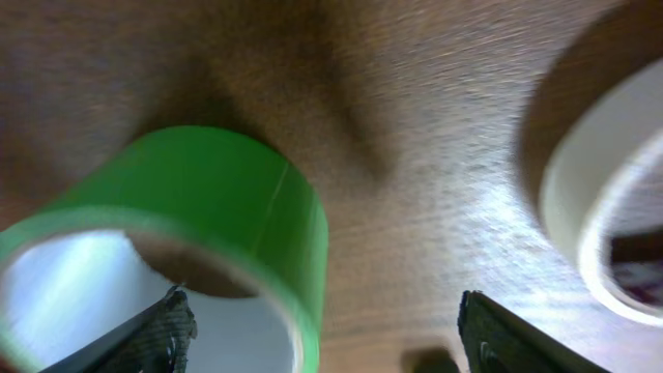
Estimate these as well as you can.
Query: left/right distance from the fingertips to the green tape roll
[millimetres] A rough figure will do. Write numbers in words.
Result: left thirty-three millimetres
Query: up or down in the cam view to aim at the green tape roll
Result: up
